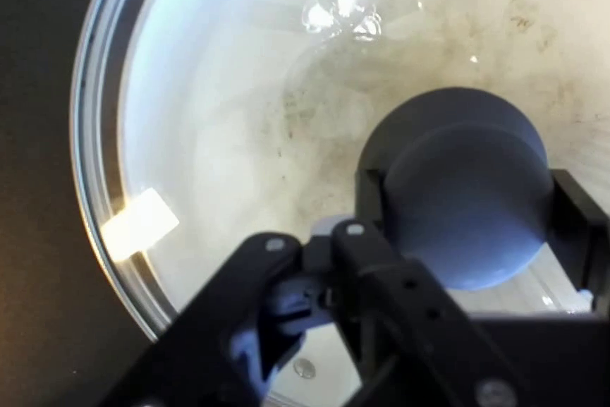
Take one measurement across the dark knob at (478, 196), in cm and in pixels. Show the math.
Actual size ~ 6.4 cm
Edge pixels: (382, 120), (542, 246)
Size in the image = sqrt((542 - 382)**2 + (246 - 120)**2) = 204 px
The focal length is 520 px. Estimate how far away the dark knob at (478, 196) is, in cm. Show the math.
Distance from the camera = focal length * actual size / size in the image = 520 * 6.4 / 204 = 16.3 cm
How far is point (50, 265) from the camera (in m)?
0.285
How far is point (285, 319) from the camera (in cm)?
11.5
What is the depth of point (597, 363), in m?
0.086
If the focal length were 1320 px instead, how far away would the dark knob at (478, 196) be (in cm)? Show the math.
Distance from the camera = focal length * actual size / size in the image = 1320 * 6.4 / 204 = 41.4 cm
